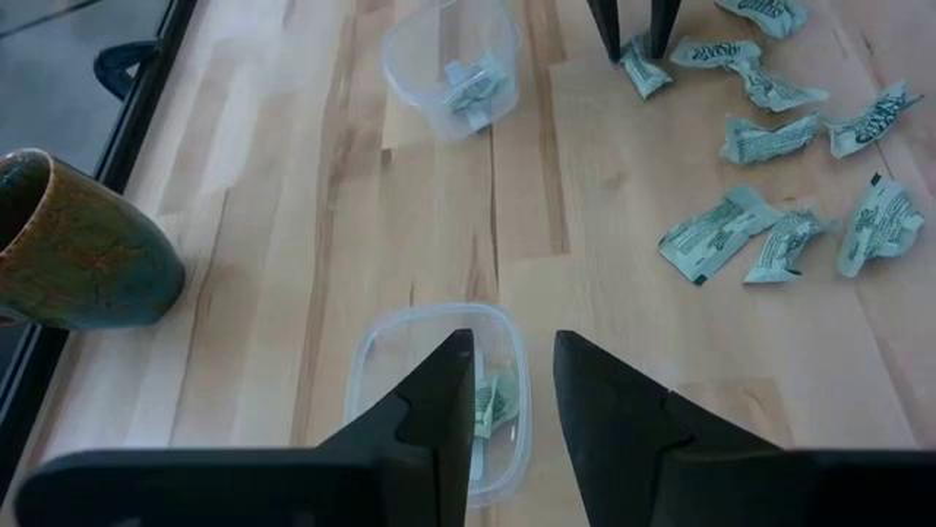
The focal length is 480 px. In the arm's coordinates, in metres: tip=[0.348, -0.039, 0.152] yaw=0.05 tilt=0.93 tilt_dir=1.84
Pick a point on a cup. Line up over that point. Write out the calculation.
Cup: pixel (92, 271)
Going straight down, the gripper lands at: (574, 457)
Gap right in the image: about -0.271 m
Gap up in the image: about 0.106 m
Image right, in the arm's axes = (cos(yaw), sin(yaw)) = (cos(0.05), sin(0.05)) = (0.999, 0.050)
Image up, in the arm's axes = (-sin(yaw), cos(yaw)) = (-0.050, 0.999)
Move = gap right * image right + gap up * image up = -0.271 * (0.999, 0.050) + 0.106 * (-0.050, 0.999) = (-0.276, 0.092) m
Target = tip + move = (0.348, -0.039) + (-0.276, 0.092) = (0.072, 0.053) m
Distance to move = sqrt((-0.276)^2 + 0.092^2) = 0.291 m
Already lined up (within 0.02 m)? 0.291 >= 0.02, so no
